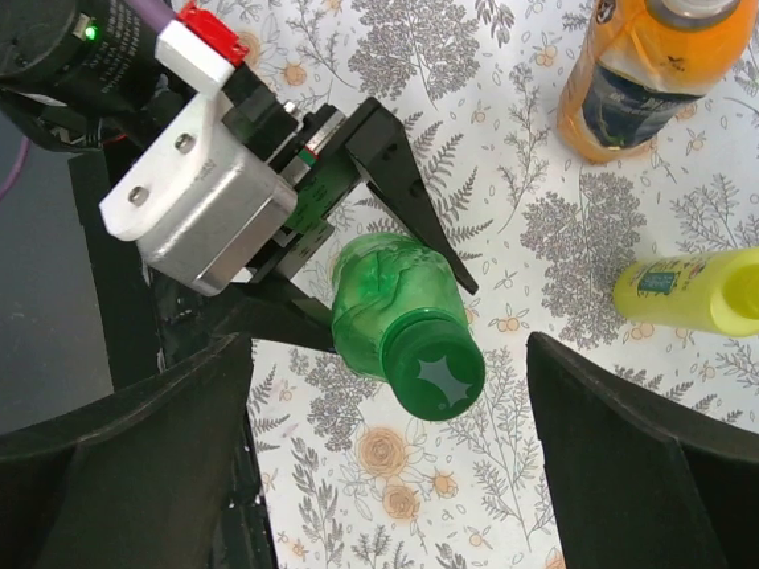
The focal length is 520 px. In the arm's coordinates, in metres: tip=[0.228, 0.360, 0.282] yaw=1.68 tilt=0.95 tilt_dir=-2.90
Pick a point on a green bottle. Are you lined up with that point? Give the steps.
Green bottle: at (399, 328)
Going straight down, the gripper lands at: (395, 343)
Offset right in the picture ≈ -0.001 m
Offset up in the picture ≈ 0.004 m
Picture right, in the arm's axes = (cos(yaw), sin(yaw)) = (cos(1.68), sin(1.68)) = (-0.109, 0.994)
Picture up, in the arm's axes = (-sin(yaw), cos(yaw)) = (-0.994, -0.109)
Move = offset right * picture right + offset up * picture up = -0.001 * (-0.109, 0.994) + 0.004 * (-0.994, -0.109) = (-0.004, -0.001) m
Goal = tip + move = (0.228, 0.360) + (-0.004, -0.001) = (0.224, 0.359) m
Distance to move = sqrt((-0.004)^2 + (-0.001)^2) = 0.004 m
Lined up (within 0.02 m)? 0.004 < 0.02, so yes
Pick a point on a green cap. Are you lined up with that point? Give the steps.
Green cap: at (433, 361)
Going straight down, the gripper lands at: (395, 343)
Offset right in the picture ≈ 0.011 m
Offset up in the picture ≈ -0.005 m
Picture right, in the arm's axes = (cos(yaw), sin(yaw)) = (cos(1.68), sin(1.68)) = (-0.109, 0.994)
Picture up, in the arm's axes = (-sin(yaw), cos(yaw)) = (-0.994, -0.109)
Move = offset right * picture right + offset up * picture up = 0.011 * (-0.109, 0.994) + (-0.005) * (-0.994, -0.109) = (0.004, 0.011) m
Goal = tip + move = (0.228, 0.360) + (0.004, 0.011) = (0.232, 0.371) m
Distance to move = sqrt(0.004^2 + 0.011^2) = 0.012 m
Lined up (within 0.02 m)? 0.012 < 0.02, so yes
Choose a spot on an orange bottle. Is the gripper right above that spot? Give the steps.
Orange bottle: at (671, 28)
Going straight down, the gripper lands at: (395, 343)
Offset right in the picture ≈ 0.101 m
Offset up in the picture ≈ 0.122 m
Picture right, in the arm's axes = (cos(yaw), sin(yaw)) = (cos(1.68), sin(1.68)) = (-0.109, 0.994)
Picture up, in the arm's axes = (-sin(yaw), cos(yaw)) = (-0.994, -0.109)
Move = offset right * picture right + offset up * picture up = 0.101 * (-0.109, 0.994) + 0.122 * (-0.994, -0.109) = (-0.132, 0.087) m
Goal = tip + move = (0.228, 0.360) + (-0.132, 0.087) = (0.096, 0.447) m
Distance to move = sqrt((-0.132)^2 + 0.087^2) = 0.158 m
Lined up (within 0.02 m)? 0.158 >= 0.02, so no
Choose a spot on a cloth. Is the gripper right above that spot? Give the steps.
Cloth: at (388, 500)
Going straight down, the gripper lands at: (395, 343)
Offset right in the picture ≈ -0.056 m
Offset up in the picture ≈ -0.142 m
Picture right, in the arm's axes = (cos(yaw), sin(yaw)) = (cos(1.68), sin(1.68)) = (-0.109, 0.994)
Picture up, in the arm's axes = (-sin(yaw), cos(yaw)) = (-0.994, -0.109)
Move = offset right * picture right + offset up * picture up = -0.056 * (-0.109, 0.994) + (-0.142) * (-0.994, -0.109) = (0.147, -0.040) m
Goal = tip + move = (0.228, 0.360) + (0.147, -0.040) = (0.375, 0.320) m
Distance to move = sqrt(0.147^2 + (-0.040)^2) = 0.152 m
Lined up (within 0.02 m)? 0.152 >= 0.02, so no
